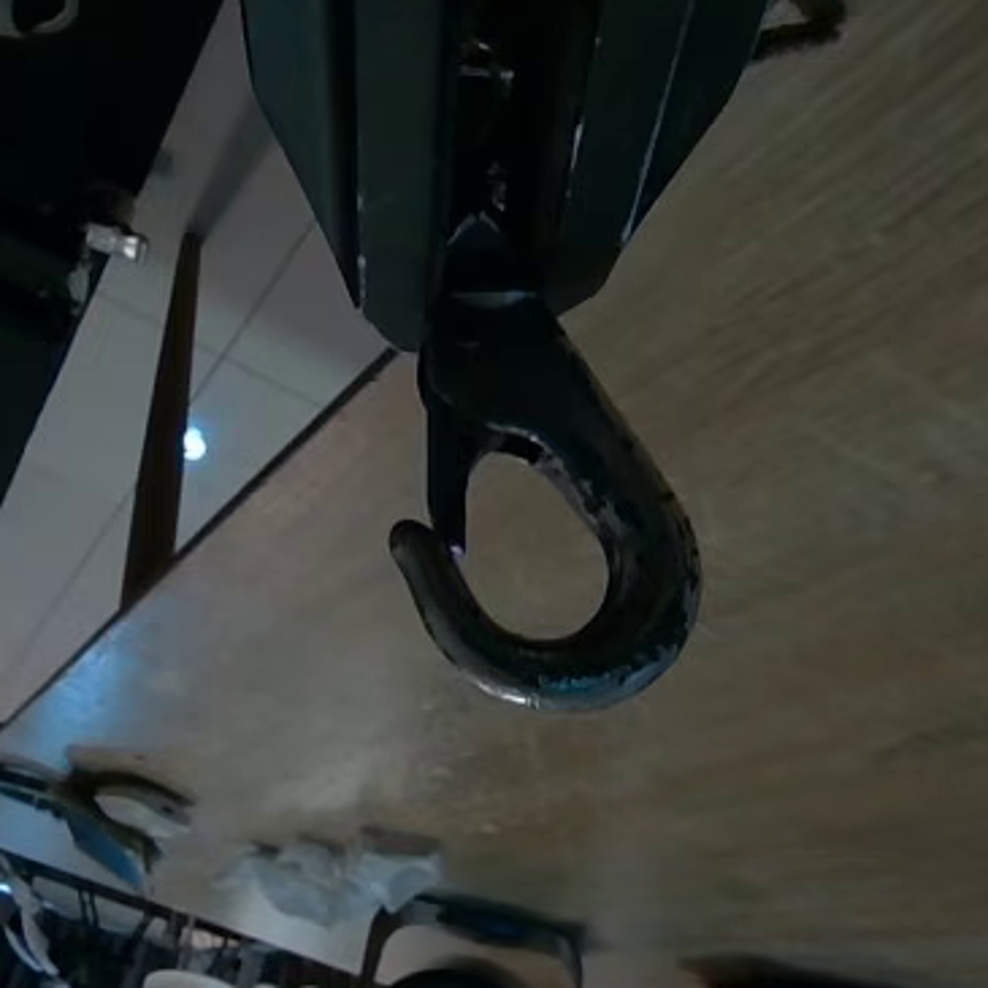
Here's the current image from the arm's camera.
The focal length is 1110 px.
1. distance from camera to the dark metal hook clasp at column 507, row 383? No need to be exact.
The depth is 9 cm.
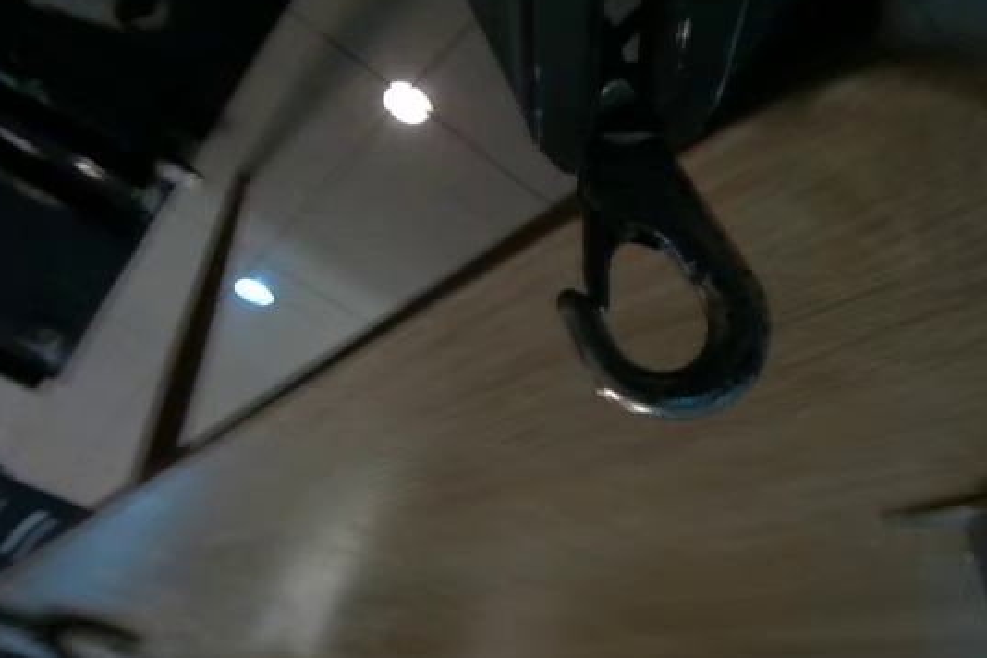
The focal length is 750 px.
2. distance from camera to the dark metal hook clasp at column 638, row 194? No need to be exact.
The depth is 9 cm.
